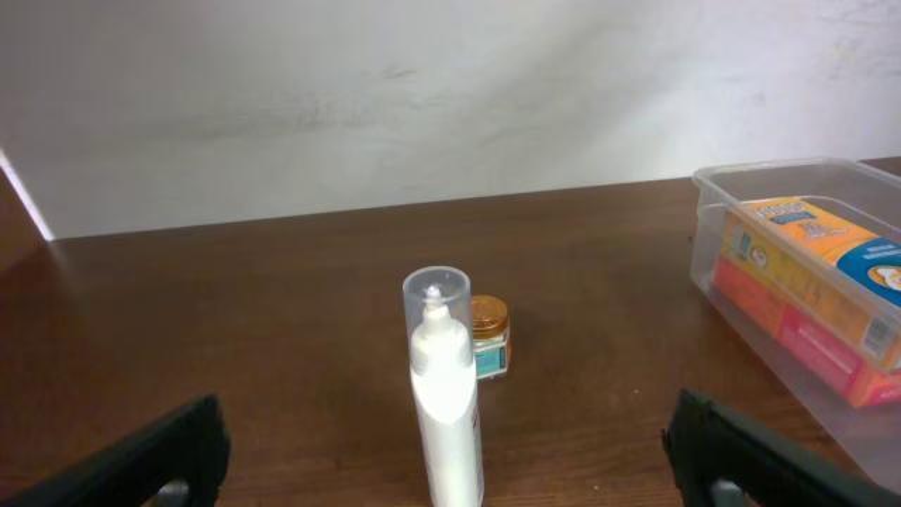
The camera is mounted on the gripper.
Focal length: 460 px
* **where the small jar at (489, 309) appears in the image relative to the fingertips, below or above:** above
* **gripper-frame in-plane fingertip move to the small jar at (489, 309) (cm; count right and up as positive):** [3, -10]
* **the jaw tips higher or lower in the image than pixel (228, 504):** higher
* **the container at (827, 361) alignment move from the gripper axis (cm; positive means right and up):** [22, -10]
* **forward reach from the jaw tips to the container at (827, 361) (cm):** 14
